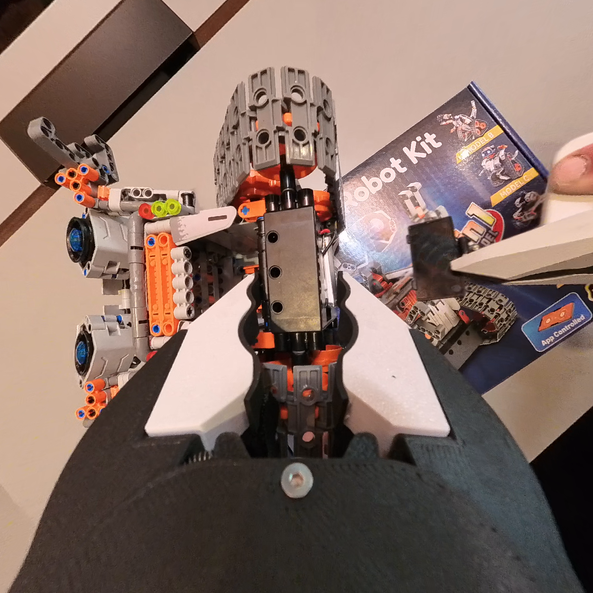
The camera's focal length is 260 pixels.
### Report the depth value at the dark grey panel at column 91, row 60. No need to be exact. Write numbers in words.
thirteen inches

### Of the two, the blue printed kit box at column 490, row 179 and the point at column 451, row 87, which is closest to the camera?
the blue printed kit box at column 490, row 179

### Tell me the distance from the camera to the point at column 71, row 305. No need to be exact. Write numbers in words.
twelve inches

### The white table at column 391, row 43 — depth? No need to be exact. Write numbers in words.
twelve inches

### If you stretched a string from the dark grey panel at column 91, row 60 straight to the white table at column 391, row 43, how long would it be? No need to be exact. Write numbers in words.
fourteen inches

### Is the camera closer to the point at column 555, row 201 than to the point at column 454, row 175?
yes

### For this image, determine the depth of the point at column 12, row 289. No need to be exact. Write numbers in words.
twelve inches

